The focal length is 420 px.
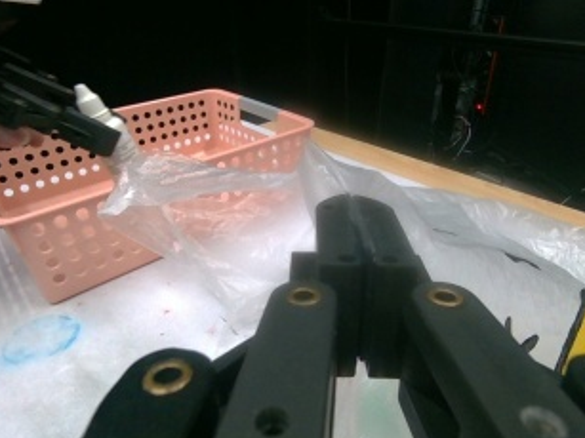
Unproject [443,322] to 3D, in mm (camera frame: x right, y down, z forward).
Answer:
(24, 17, 65)

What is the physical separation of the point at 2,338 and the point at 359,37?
1.322 meters

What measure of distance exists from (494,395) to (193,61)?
152.2cm

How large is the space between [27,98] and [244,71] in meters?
1.485

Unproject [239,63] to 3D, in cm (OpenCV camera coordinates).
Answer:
(-20.1, -59.2, 158.9)

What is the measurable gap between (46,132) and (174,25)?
117.4cm

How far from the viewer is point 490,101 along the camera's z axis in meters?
1.879

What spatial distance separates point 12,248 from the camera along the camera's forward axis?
1.325 ft

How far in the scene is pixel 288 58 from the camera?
60.14 inches

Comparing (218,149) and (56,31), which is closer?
(218,149)

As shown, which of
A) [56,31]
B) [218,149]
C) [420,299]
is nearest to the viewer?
[420,299]

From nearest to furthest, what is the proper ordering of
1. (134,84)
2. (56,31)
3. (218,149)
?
1. (218,149)
2. (56,31)
3. (134,84)

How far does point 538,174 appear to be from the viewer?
170.0 centimetres

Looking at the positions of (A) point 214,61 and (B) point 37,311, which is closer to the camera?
(B) point 37,311

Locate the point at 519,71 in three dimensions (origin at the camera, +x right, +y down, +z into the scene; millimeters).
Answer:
(972, -634, 1708)

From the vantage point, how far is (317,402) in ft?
0.166

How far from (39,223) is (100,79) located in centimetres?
106.7

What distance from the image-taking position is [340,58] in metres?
1.428

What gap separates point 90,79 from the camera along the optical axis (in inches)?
46.88

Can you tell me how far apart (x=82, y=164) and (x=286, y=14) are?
46.72 inches

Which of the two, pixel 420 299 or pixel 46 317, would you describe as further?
pixel 46 317

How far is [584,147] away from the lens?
4.910 ft

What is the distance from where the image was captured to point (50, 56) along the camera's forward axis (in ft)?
3.608
